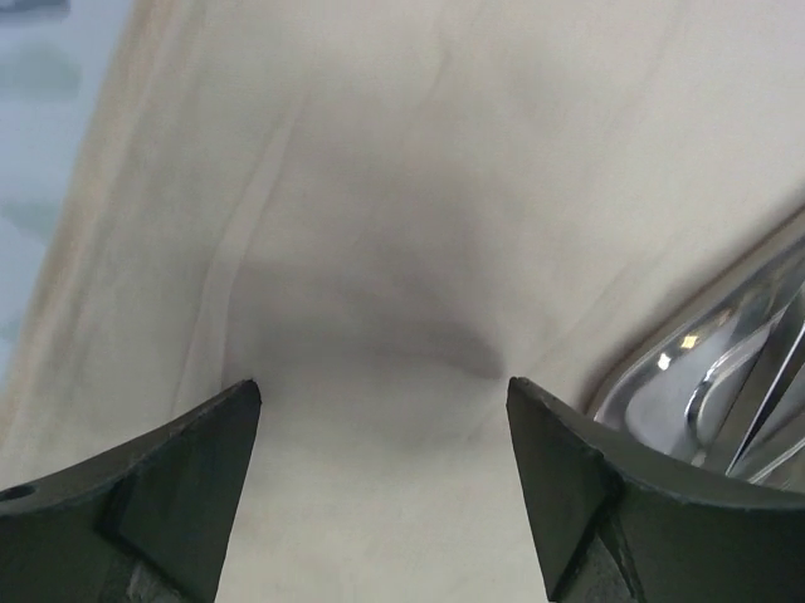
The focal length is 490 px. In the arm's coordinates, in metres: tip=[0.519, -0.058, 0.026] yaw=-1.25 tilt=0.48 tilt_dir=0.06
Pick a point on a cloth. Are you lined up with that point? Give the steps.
Cloth: at (379, 207)
Spot straight below the gripper: (381, 374)
Error right in the image ~ 0.001 m
Error up in the image ~ 0.052 m
Image right, in the arm's axes = (cos(yaw), sin(yaw)) = (cos(-1.25), sin(-1.25)) = (0.315, -0.949)
Image up, in the arm's axes = (-sin(yaw), cos(yaw)) = (0.949, 0.315)
Move = error right * image right + error up * image up = 0.001 * (0.315, -0.949) + 0.052 * (0.949, 0.315) = (0.050, 0.015) m
New position = tip + move = (0.519, -0.058) + (0.050, 0.015) = (0.569, -0.043) m
Distance to move = sqrt(0.050**2 + 0.015**2) = 0.052 m
Lined up (within 0.02 m)? 0.052 >= 0.02, so no
